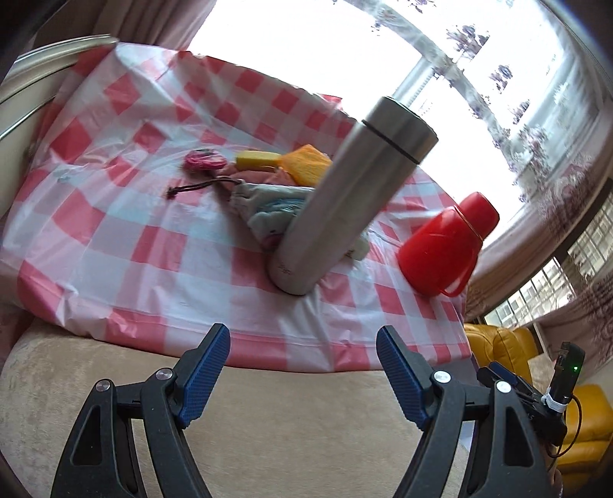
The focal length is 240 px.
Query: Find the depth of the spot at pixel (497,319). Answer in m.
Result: 1.650 m from the camera.
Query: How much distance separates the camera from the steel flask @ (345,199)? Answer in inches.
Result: 7.2 in.
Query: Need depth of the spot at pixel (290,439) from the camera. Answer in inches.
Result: I'd say 6.2 in.
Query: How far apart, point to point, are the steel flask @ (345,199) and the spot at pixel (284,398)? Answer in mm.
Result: Just about 178 mm.
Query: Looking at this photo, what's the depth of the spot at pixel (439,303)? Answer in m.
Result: Maybe 0.449 m.
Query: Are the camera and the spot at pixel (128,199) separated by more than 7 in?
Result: yep
